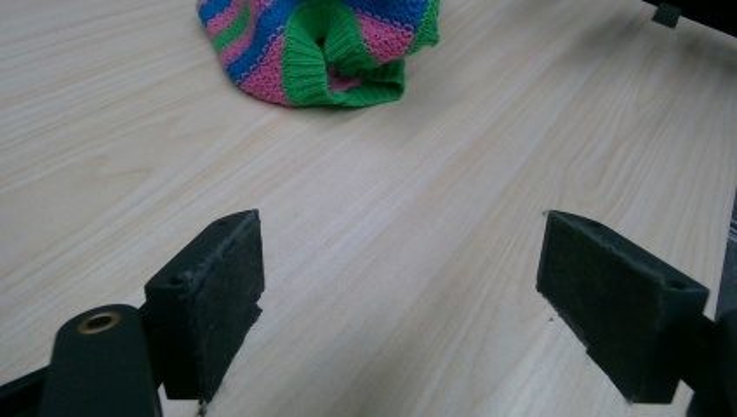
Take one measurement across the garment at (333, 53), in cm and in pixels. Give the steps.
Actual span ≈ 11.5 cm
Endpoints: (216, 53), (414, 53)
Apparent span = 414 - 216 = 198 px
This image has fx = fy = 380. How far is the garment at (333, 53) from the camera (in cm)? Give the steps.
Distance from the camera = focal length · actual span / apparent span = 380 · 11.5 / 198 = 22.1 cm
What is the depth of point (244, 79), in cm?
20.6
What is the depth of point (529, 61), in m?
0.275
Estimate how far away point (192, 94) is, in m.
0.207
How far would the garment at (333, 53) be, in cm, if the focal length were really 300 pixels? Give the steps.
Distance from the camera = focal length · actual span / apparent span = 300 · 11.5 / 198 = 17.4 cm
